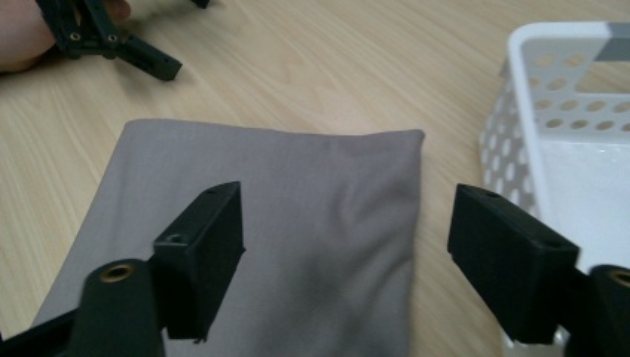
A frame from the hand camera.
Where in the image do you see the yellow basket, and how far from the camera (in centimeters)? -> I can't spot any yellow basket.
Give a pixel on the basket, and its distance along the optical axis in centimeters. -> (565, 149), 20.7 centimetres
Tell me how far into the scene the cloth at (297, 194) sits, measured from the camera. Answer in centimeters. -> The camera is 18.5 centimetres from the cloth at (297, 194).
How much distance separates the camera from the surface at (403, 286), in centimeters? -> About 16.7 centimetres.
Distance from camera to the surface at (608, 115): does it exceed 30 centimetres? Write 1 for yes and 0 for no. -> 0
